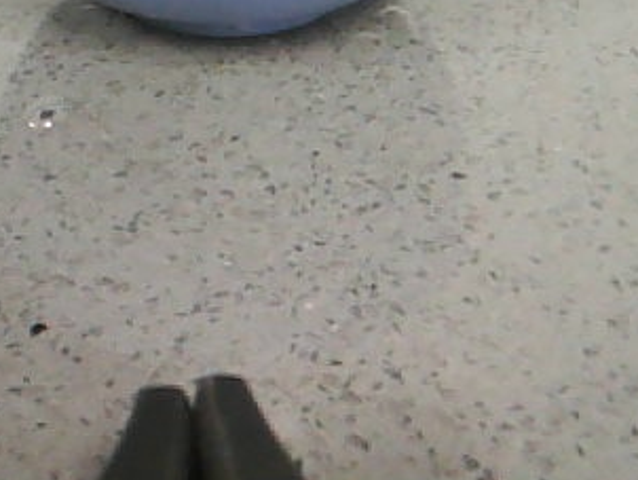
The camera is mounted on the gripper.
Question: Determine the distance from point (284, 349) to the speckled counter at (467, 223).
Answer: Somewhere around 0.050 m.

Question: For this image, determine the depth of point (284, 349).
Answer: About 0.175 m from the camera.

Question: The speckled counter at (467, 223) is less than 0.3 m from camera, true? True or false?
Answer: true

